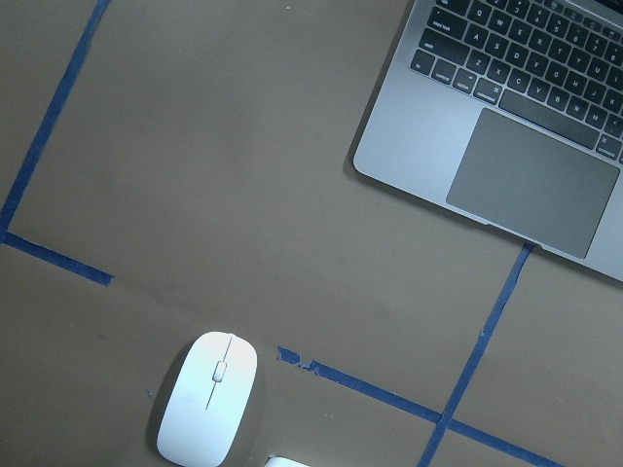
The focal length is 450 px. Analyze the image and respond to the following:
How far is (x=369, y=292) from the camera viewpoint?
378 mm

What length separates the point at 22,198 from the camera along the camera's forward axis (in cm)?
34.6

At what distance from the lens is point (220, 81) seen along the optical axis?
14.01 inches

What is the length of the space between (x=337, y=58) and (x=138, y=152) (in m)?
0.174

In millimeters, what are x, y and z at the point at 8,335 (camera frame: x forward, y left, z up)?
(351, 236, -77)

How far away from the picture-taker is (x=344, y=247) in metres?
0.374

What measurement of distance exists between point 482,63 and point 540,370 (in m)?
0.269

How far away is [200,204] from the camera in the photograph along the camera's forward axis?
36.0 cm

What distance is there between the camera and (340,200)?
0.371m

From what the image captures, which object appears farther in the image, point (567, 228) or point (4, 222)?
point (567, 228)

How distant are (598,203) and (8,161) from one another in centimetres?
48.3

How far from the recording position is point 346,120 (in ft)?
1.205

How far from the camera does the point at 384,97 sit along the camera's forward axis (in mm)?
369

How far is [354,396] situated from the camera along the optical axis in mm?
382

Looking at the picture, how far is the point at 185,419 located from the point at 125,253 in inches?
5.39

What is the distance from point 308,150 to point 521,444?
0.318m

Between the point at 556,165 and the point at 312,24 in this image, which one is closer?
the point at 312,24

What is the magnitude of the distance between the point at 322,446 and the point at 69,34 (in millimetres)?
385

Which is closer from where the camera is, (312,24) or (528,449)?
(312,24)

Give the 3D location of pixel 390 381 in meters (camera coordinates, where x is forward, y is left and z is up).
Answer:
(0.384, -0.067, -0.124)

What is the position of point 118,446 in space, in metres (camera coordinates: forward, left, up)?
(0.364, 0.156, -0.170)
